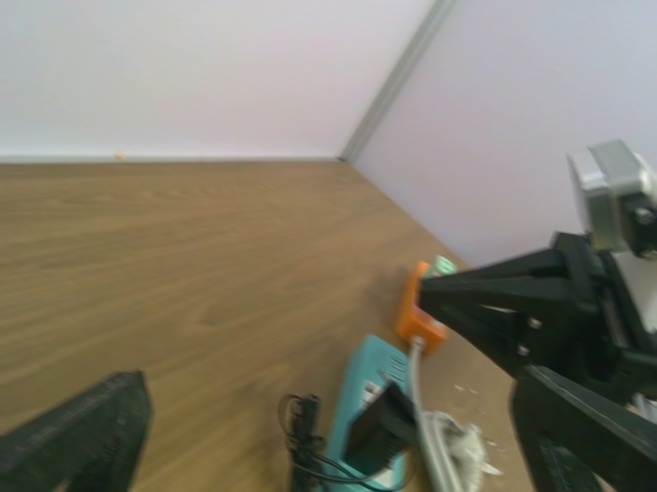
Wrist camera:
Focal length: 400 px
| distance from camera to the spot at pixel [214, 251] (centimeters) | 41.7 |
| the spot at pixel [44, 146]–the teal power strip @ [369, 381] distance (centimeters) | 40.2 |
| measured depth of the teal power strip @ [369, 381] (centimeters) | 34.4 |
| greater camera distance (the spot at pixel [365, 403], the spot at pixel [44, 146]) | spot at pixel [44, 146] |
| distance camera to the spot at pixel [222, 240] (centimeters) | 43.9 |
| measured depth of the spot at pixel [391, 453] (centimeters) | 26.1 |
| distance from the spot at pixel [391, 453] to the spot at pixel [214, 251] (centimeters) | 25.8 |
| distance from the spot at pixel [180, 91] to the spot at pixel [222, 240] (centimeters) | 19.8 |
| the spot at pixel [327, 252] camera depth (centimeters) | 53.5 |
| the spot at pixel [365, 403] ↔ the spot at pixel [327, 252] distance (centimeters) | 24.5 |
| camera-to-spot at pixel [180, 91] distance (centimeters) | 48.5 |
